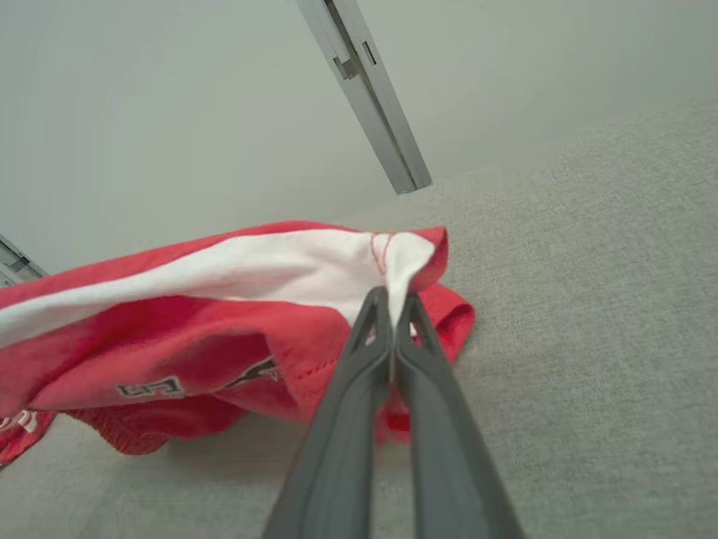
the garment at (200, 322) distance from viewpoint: 13.0 centimetres
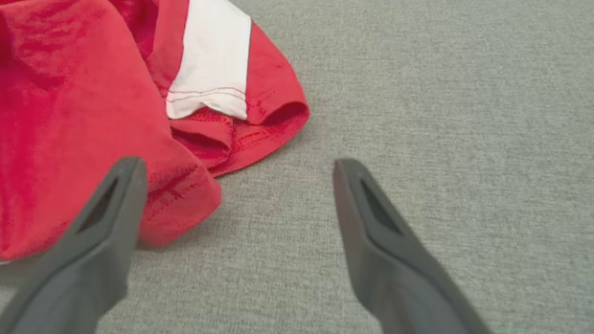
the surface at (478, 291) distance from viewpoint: 17.7 centimetres
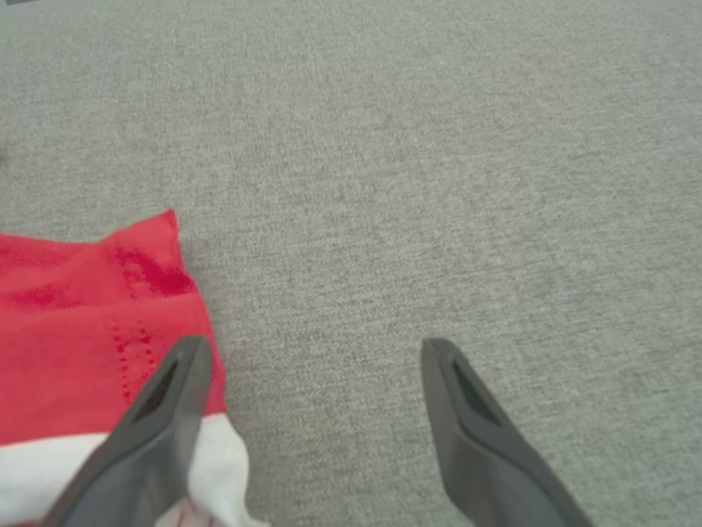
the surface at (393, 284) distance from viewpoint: 14.7 centimetres
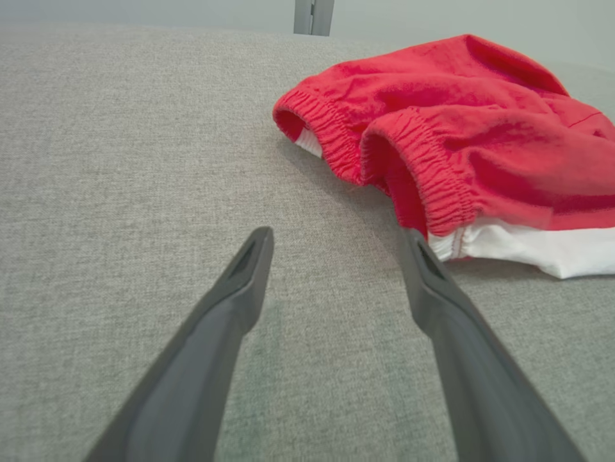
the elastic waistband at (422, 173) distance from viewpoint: 12.0 centimetres
